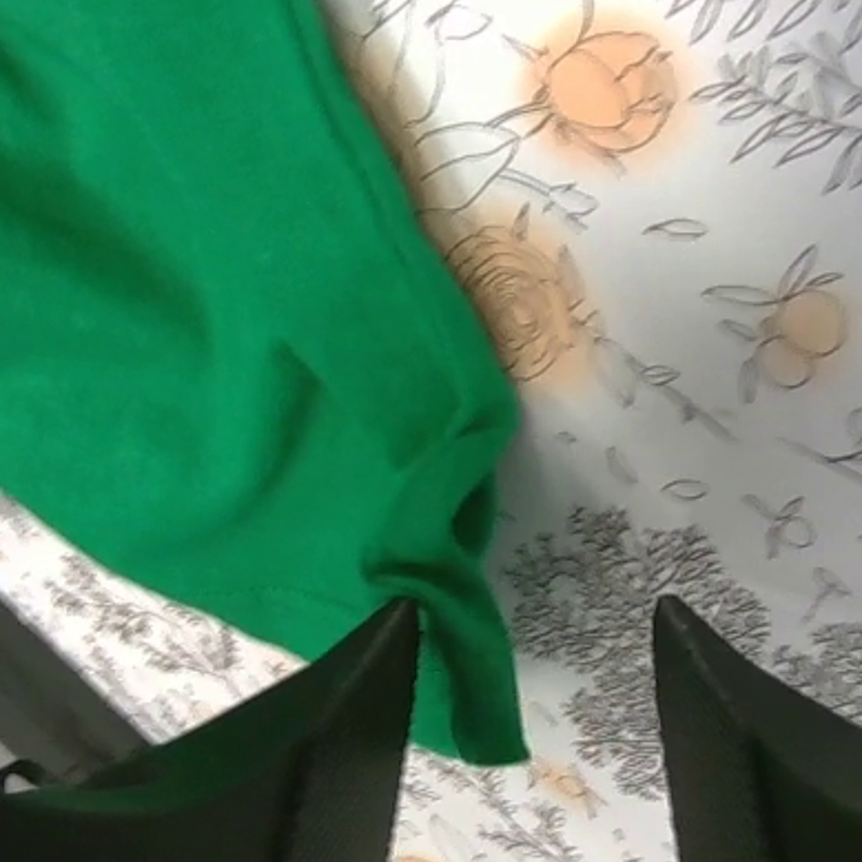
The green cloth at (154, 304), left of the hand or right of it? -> I'm going with left.
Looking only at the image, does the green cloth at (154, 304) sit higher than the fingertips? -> Yes.
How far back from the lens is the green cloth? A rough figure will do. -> 17 cm.
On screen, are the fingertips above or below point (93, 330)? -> The fingertips appear below point (93, 330) in the photo.
